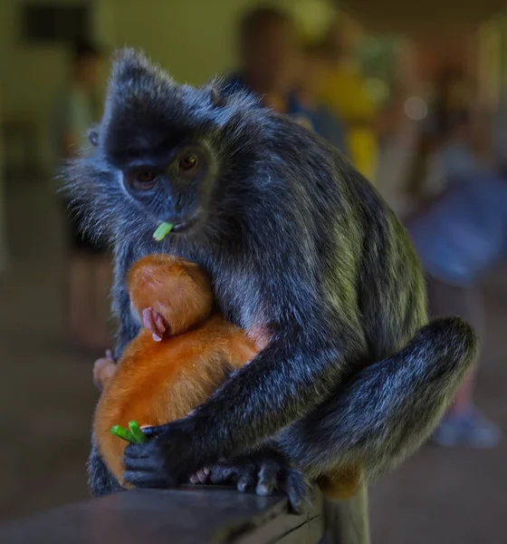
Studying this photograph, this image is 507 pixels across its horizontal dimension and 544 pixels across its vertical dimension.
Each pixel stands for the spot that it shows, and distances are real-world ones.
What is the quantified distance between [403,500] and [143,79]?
10.4 feet

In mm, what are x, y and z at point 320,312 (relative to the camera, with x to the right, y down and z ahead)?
(132, 79, 1716)

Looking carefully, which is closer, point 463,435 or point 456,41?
point 463,435

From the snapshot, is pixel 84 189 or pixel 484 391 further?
pixel 484 391

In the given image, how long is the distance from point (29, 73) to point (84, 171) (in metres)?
14.4

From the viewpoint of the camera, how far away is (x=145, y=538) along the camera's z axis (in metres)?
1.10

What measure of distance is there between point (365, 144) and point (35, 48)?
11.7 metres

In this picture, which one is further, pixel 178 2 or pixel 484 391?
pixel 178 2

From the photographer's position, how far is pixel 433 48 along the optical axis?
12.9 metres

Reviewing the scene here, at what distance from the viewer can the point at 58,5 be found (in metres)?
14.6

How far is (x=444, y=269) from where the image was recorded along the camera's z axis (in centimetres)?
490

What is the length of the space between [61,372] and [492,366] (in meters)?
3.24

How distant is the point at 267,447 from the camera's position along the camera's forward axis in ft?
5.70

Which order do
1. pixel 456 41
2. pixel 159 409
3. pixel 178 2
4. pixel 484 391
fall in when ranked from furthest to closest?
pixel 178 2
pixel 456 41
pixel 484 391
pixel 159 409

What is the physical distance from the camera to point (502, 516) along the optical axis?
4.08 m

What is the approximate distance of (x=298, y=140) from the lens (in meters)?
1.84

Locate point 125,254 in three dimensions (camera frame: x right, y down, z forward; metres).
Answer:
(-0.29, -0.04, 1.95)

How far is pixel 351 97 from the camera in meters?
5.30

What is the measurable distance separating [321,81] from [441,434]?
7.23ft

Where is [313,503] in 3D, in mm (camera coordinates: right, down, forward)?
(109, 419, 1584)

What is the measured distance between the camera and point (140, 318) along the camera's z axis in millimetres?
1708

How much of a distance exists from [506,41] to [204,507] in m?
14.8

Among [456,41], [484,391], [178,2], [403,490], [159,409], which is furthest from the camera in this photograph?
[178,2]
